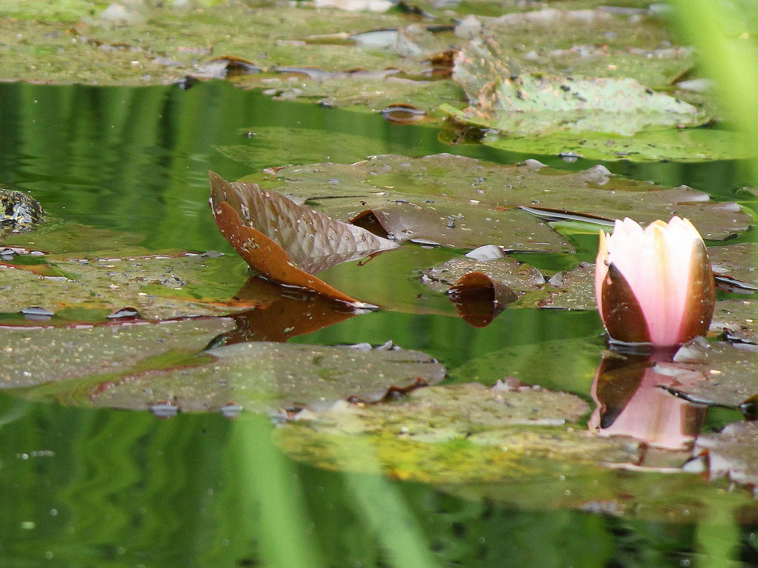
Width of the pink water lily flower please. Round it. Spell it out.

Two inches.

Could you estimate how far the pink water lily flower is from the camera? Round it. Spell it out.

Twenty-nine inches.

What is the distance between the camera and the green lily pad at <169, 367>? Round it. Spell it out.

Twenty-seven inches.

